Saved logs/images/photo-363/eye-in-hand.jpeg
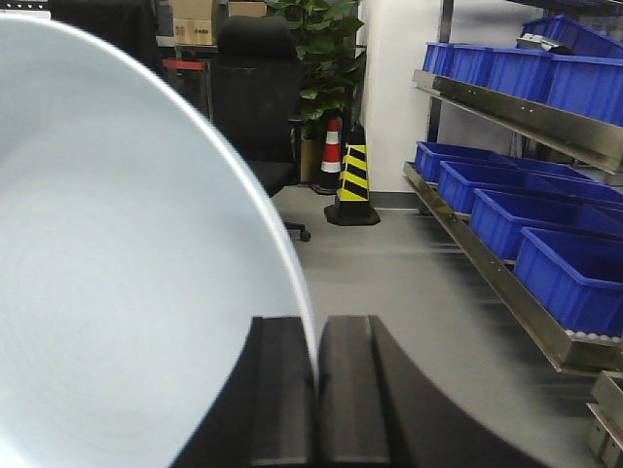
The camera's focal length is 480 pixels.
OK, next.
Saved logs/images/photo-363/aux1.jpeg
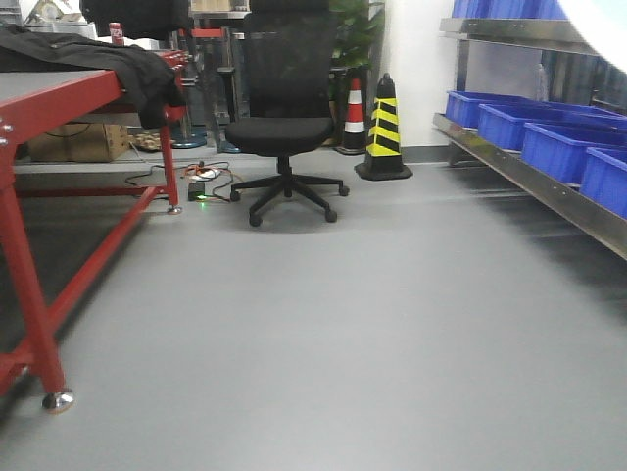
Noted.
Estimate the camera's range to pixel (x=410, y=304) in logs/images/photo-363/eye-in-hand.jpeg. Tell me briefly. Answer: Somewhere near 2.10 metres.
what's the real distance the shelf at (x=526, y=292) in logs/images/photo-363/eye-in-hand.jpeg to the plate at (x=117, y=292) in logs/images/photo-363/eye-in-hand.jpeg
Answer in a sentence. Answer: It's about 1.53 metres.
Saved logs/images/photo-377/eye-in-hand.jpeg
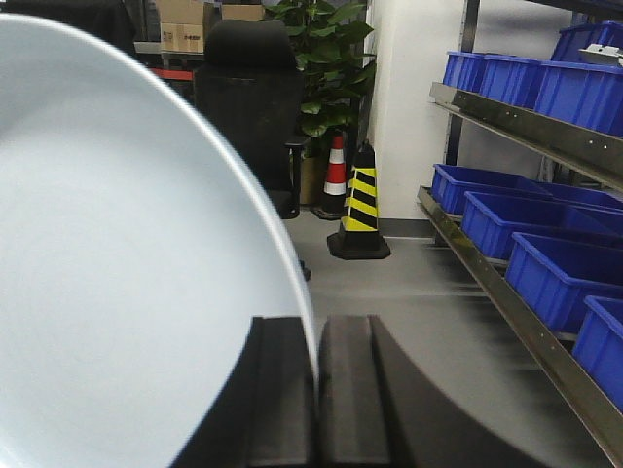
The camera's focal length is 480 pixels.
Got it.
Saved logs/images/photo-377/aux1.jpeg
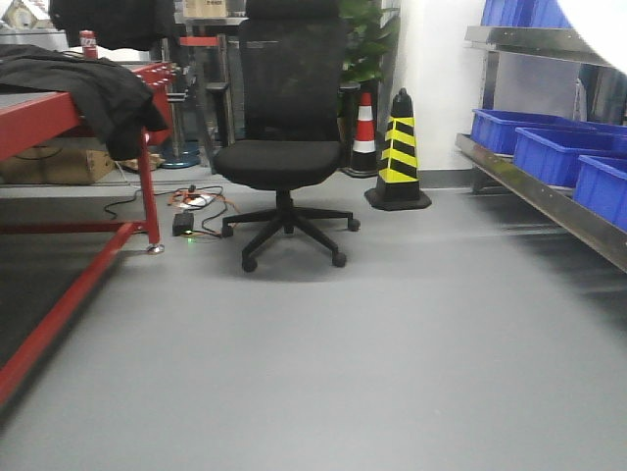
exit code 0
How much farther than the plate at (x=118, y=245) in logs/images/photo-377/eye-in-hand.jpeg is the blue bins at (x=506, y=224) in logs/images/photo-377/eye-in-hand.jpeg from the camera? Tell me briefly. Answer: 1.58 metres.
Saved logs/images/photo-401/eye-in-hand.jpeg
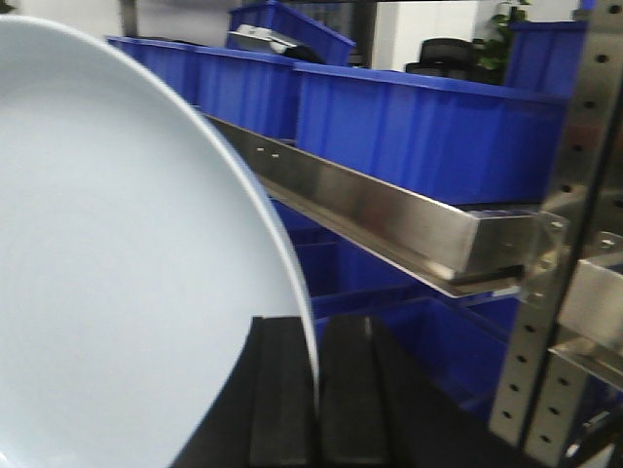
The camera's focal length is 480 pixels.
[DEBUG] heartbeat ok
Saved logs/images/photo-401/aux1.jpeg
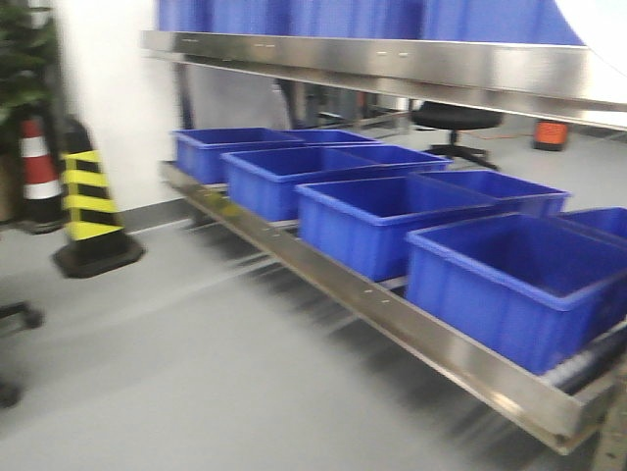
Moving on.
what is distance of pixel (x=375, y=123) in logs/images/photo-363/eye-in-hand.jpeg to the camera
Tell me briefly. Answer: Somewhere near 2.98 metres.
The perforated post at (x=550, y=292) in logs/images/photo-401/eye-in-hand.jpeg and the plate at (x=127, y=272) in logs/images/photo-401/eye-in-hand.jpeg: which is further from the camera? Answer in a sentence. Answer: The perforated post is further.
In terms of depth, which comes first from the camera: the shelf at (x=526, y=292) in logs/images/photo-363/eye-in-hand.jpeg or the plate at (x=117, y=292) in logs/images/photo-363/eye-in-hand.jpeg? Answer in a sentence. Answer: It's the plate.
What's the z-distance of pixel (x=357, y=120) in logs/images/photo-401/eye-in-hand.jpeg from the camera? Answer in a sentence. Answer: I'd say 0.74 metres.
